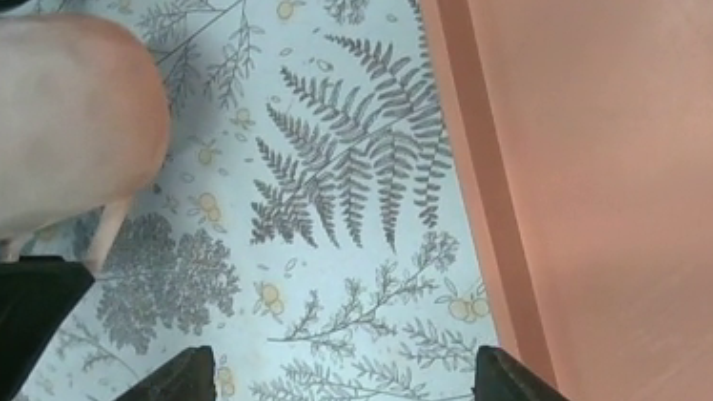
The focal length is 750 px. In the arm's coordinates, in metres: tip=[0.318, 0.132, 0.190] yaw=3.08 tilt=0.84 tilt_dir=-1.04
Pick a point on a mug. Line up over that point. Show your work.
Mug: pixel (29, 121)
Spot straight below the gripper: (576, 244)
Error right in the picture ≈ -0.177 m
Error up in the picture ≈ 0.046 m
Picture right, in the arm's axes = (cos(yaw), sin(yaw)) = (cos(3.08), sin(3.08)) = (-0.998, 0.062)
Picture up, in the arm's axes = (-sin(yaw), cos(yaw)) = (-0.062, -0.998)
Move = error right × picture right + error up × picture up = -0.177 × (-0.998, 0.062) + 0.046 × (-0.062, -0.998) = (0.174, -0.057) m
Goal = tip + move = (0.318, 0.132) + (0.174, -0.057) = (0.492, 0.075) m
Distance to move = √(0.174² + (-0.057)²) = 0.183 m
Lined up before the move (within 0.02 m)? 0.183 ≥ 0.02, so no
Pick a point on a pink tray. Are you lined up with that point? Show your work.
Pink tray: pixel (689, 2)
Spot straight below the gripper: (576, 244)
Error right in the picture ≈ 0.034 m
Error up in the picture ≈ 0.085 m
Picture right, in the arm's axes = (cos(yaw), sin(yaw)) = (cos(3.08), sin(3.08)) = (-0.998, 0.062)
Picture up, in the arm's axes = (-sin(yaw), cos(yaw)) = (-0.062, -0.998)
Move = error right × picture right + error up × picture up = 0.034 × (-0.998, 0.062) + 0.085 × (-0.062, -0.998) = (-0.039, -0.083) m
Goal = tip + move = (0.318, 0.132) + (-0.039, -0.083) = (0.279, 0.049) m
Distance to move = √((-0.039)² + (-0.083)²) = 0.092 m
Lined up (within 0.02 m)? 0.092 ≥ 0.02, so no
